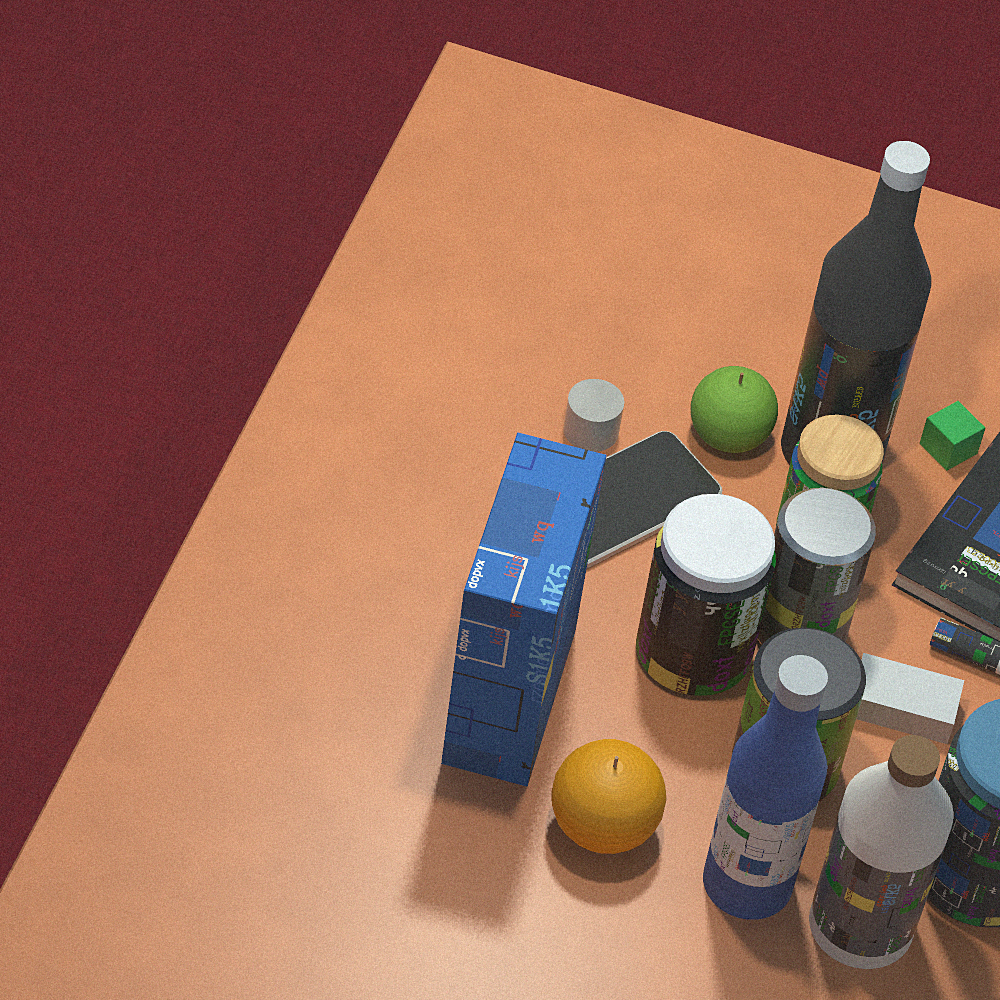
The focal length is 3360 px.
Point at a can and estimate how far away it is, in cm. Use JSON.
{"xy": [818, 562], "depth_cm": 222.9}
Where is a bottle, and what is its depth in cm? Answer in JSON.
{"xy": [882, 857], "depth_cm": 207.4}
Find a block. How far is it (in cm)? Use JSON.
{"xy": [909, 699], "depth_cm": 228.3}
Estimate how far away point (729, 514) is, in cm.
223.2
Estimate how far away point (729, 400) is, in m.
2.40
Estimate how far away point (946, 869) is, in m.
2.17
